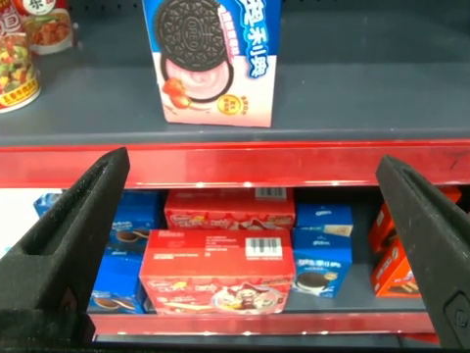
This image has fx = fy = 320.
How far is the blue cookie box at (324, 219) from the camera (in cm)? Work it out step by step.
True size ~ 8.8 cm
Edge pixels: (297, 218), (352, 220)
Size in the image = sqrt((352 - 297)**2 + (220 - 218)**2) = 55 px
Depth = focal length * true size / size in the image = 320 * 8.8 / 55 = 51.2 cm
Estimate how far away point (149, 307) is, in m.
0.565
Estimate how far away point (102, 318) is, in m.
0.578
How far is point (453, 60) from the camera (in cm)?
35.9
